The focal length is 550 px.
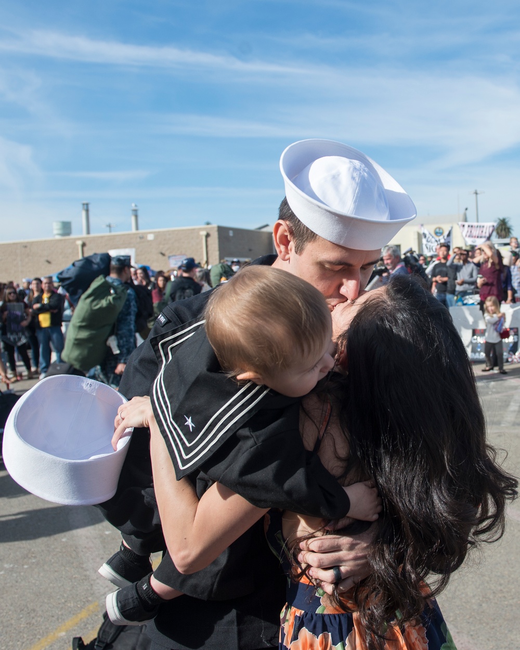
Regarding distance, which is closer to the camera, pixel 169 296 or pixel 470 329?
pixel 169 296

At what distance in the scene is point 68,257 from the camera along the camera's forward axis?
125 ft

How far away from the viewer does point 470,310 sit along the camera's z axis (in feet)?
32.6

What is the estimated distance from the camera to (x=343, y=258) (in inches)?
71.7

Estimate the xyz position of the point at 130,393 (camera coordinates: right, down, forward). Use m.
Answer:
(-0.41, 0.22, 1.74)

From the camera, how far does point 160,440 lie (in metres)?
1.31

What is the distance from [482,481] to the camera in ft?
4.35

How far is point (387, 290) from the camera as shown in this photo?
1398mm

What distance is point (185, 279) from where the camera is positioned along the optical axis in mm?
7531

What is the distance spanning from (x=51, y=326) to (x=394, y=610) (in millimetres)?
10245

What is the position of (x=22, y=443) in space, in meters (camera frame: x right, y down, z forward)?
(-0.59, 0.30, 1.38)

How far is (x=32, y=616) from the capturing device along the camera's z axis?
3080 mm

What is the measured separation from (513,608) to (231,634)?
229cm

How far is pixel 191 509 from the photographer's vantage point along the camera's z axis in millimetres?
1242

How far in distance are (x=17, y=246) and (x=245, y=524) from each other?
137ft

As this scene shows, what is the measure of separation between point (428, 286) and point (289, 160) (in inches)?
25.3

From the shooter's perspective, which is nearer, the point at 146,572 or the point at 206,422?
the point at 206,422

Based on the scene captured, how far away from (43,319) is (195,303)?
379 inches

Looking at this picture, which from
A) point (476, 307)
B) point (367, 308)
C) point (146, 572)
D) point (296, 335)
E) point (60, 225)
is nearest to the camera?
point (296, 335)

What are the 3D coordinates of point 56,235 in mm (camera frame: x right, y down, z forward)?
(-17858, -7843, 48500)

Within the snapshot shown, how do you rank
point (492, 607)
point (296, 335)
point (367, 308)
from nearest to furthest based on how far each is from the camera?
point (296, 335) < point (367, 308) < point (492, 607)

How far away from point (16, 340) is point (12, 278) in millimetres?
31291

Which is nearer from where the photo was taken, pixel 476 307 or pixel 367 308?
pixel 367 308
